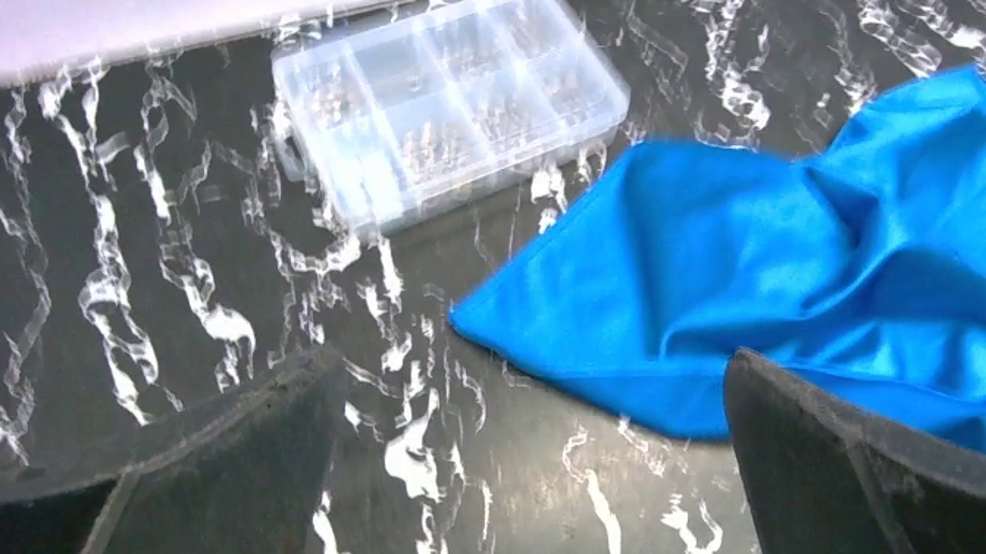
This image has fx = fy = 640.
How far ahead, along the approach direction, is the cloth @ (x=850, y=260) from the gripper fingers? -> 0.162 m
How far do the fingertips need to slide left or right to match up with the cloth @ (x=850, y=260)? -> Right by 0.181 m
